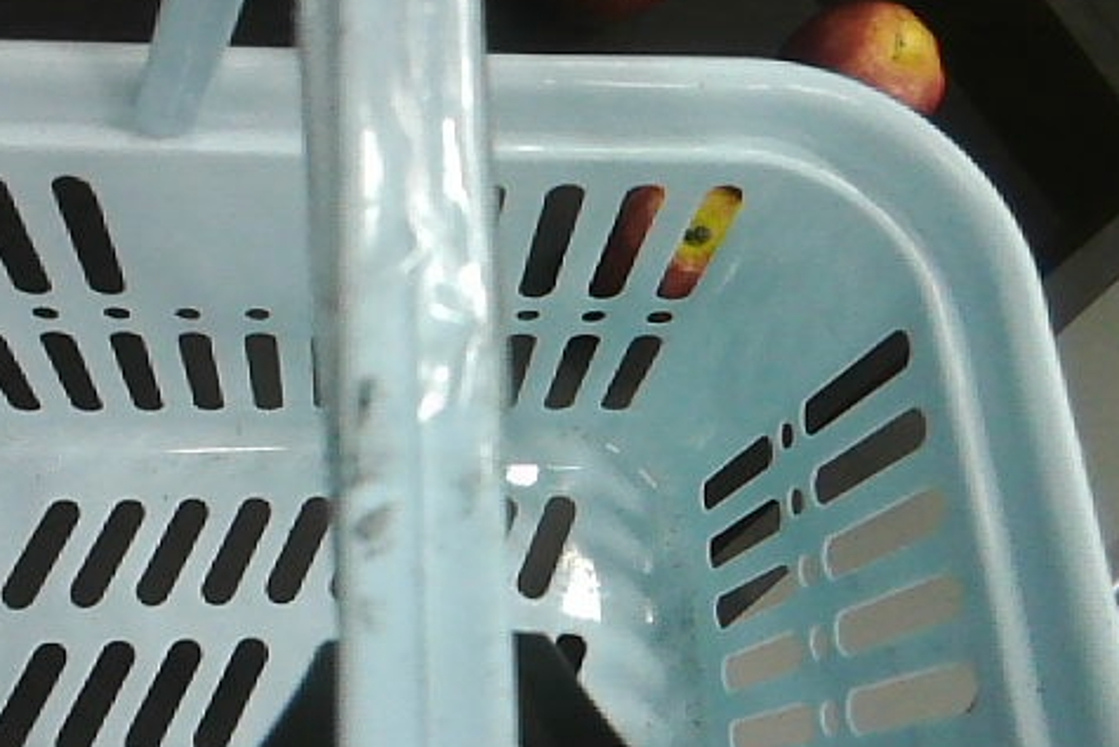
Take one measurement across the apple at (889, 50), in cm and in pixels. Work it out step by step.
Actual size ≈ 6.8 cm
Opposite edges: (813, 18), (944, 73)
Size in pixels = √((944 − 813)² + (73 − 18)²) = 142 px
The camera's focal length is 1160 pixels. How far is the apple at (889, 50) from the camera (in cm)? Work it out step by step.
Depth = focal length × actual size / size in pixels = 1160 × 6.8 / 142 = 55.5 cm
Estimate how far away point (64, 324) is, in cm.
28.0
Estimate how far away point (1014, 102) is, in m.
0.576
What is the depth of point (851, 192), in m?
0.227
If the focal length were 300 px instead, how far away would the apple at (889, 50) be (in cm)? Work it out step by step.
Depth = focal length × actual size / size in pixels = 300 × 6.8 / 142 = 14.4 cm
